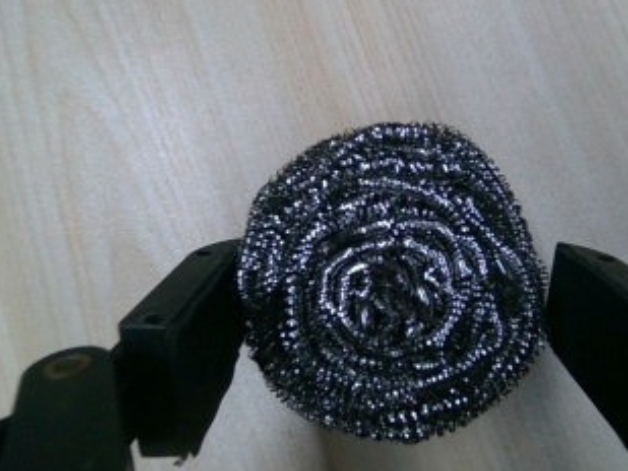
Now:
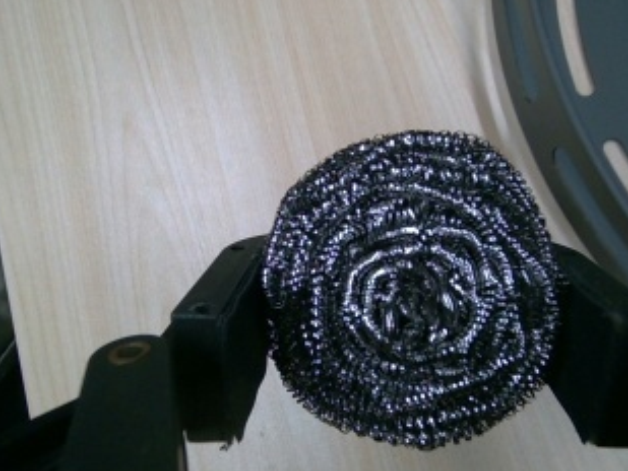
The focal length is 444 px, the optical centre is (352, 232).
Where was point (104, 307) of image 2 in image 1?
[17, 258]
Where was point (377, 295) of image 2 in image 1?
moved
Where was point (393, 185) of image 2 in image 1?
moved
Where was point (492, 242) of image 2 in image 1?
moved
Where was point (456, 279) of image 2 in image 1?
moved
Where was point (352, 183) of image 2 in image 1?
moved
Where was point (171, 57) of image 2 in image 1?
out of view
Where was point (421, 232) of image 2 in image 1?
moved
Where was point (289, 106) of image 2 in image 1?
out of view
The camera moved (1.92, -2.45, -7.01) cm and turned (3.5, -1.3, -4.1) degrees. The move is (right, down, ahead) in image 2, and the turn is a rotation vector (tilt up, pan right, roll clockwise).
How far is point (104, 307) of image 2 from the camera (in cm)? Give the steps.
In image 1: (17, 258)
Lens distortion: small
With the camera's turn undone = (17, 258) rotated by (-3.5, 1.3, 4.1) degrees = (29, 261)
Parallax in x = 29 − 104 = -75 px
Pixels from centre = 29 − 352 = -323 px
Depth = (focal length × move right − pixels from centre × move ahead) ÷ parallax = (444 × 1.92 − (-323) × (-7.01)) ÷ (-75) = (852.48 − 2264.23) ÷ (-75) = -1411.75 ÷ (-75) = 18.8 cm
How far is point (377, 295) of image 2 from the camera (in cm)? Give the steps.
In image 1: it moved, so can't triangulate
Depth ≈ 6.4 cm
